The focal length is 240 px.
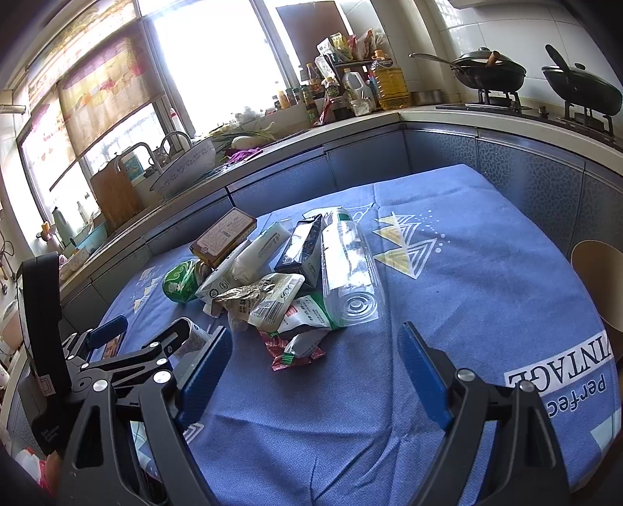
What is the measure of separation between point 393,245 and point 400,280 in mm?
63

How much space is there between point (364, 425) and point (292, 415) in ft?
0.24

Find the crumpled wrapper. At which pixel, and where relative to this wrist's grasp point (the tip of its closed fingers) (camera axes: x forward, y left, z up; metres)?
[265,296], offset (0.150, 0.059, 0.000)

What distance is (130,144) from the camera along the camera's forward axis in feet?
3.30

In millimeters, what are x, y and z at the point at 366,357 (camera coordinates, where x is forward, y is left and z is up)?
(226, -53, -93)

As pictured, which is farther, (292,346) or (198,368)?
(292,346)

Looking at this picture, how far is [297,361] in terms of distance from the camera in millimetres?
230

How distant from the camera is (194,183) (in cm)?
80.5

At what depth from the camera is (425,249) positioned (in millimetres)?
296

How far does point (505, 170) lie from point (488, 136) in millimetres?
113

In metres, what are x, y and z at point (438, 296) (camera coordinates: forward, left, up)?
(0.246, -0.142, -0.036)

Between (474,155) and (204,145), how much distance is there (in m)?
0.98

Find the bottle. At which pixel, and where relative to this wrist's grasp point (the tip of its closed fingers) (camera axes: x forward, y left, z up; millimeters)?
(349, 269), offset (117, -35, 33)

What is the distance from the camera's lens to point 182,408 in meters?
0.06

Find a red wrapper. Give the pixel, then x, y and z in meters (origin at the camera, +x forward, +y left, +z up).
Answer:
[278, 355], at (0.240, 0.038, -0.096)

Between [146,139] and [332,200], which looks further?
[146,139]

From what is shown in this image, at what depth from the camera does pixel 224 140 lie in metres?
1.08

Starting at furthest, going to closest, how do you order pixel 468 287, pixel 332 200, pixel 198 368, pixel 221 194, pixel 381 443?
pixel 221 194
pixel 332 200
pixel 468 287
pixel 381 443
pixel 198 368

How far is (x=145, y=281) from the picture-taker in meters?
0.59

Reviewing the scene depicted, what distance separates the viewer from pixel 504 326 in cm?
18.3
